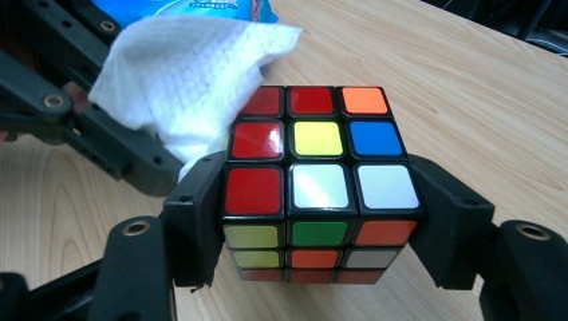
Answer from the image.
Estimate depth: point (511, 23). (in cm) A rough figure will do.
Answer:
approximately 148 centimetres
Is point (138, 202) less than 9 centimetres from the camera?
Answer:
no
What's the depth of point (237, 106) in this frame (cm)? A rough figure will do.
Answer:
approximately 9 centimetres
